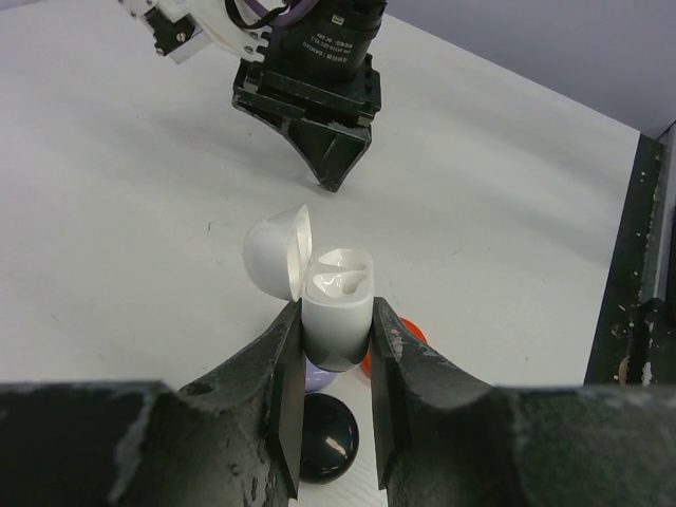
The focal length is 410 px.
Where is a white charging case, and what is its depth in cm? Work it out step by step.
Position in the image: (332, 279)
Opposite edges: (273, 215), (368, 345)
Size in the image = sqrt((368 - 273)**2 + (345 - 215)**2) = 161 px
Real size ~ 4.6 cm
Distance from the camera = focal length * real size / size in the image = 410 * 4.6 / 161 = 11.7 cm
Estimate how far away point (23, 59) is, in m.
0.416
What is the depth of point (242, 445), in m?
0.050
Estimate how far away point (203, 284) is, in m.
0.298
